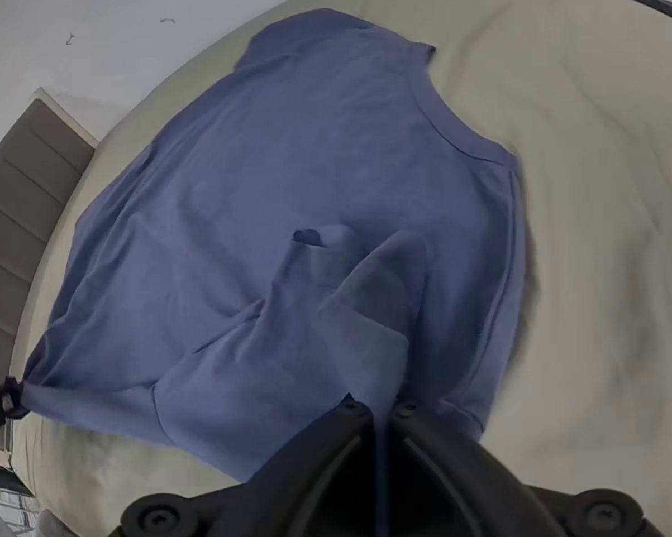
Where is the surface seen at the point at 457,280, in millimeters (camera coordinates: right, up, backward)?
(61, -6, -152)

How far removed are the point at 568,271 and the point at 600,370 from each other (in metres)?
0.051

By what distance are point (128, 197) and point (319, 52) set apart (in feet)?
1.075

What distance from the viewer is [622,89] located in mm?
148

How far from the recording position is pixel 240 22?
2.514 ft

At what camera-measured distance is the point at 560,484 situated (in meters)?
0.090

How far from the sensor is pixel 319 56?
0.311m

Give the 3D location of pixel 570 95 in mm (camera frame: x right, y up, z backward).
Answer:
(170, 130, -168)

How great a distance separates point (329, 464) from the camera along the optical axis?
0.221ft

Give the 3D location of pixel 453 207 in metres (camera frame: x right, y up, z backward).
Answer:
(0.067, 0.035, -0.172)

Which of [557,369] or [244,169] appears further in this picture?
[244,169]

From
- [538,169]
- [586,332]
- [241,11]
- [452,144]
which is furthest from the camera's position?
[241,11]

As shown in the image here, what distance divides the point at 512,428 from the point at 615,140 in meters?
0.186

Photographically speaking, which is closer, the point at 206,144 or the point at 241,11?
the point at 206,144

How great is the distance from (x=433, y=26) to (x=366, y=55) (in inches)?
3.85

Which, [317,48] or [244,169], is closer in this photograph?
[244,169]

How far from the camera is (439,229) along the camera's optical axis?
0.170 meters

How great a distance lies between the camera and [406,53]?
0.851 ft

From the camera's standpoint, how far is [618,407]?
91 mm

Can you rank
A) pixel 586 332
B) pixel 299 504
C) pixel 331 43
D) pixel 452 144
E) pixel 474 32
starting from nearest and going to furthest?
pixel 299 504, pixel 586 332, pixel 452 144, pixel 474 32, pixel 331 43

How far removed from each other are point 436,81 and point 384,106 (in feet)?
0.169

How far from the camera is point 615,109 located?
0.477 ft

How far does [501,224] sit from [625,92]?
0.170m
